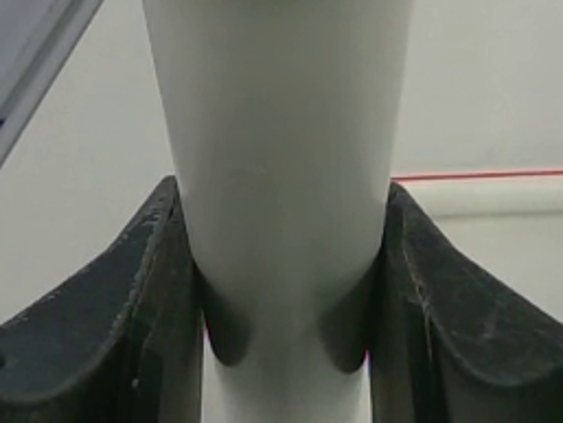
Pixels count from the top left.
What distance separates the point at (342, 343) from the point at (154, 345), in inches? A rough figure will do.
2 inches.
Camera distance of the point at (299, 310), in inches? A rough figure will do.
5 inches.
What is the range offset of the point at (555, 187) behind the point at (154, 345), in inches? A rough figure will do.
14 inches.
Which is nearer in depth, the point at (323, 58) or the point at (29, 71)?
The point at (323, 58).
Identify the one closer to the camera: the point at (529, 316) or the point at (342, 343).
The point at (529, 316).
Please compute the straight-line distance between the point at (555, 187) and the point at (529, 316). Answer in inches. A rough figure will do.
15 inches.
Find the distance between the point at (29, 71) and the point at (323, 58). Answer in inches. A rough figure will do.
19 inches.
